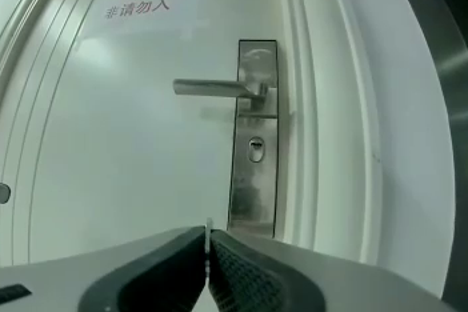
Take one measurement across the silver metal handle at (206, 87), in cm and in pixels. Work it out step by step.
Actual span: about 13.0 cm
Opposite edges: (173, 85), (265, 92)
Apparent span = sqrt((265 - 173)^2 + (92 - 85)^2) = 92 px
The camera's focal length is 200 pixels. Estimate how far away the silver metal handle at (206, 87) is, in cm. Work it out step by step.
Distance from the camera = focal length * actual span / apparent span = 200 * 13.0 / 92 = 28.3 cm
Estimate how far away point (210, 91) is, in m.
0.28
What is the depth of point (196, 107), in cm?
34.7
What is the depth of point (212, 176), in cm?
31.1
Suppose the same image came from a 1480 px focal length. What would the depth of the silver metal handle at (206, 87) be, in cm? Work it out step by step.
Distance from the camera = focal length * actual span / apparent span = 1480 * 13.0 / 92 = 209.1 cm
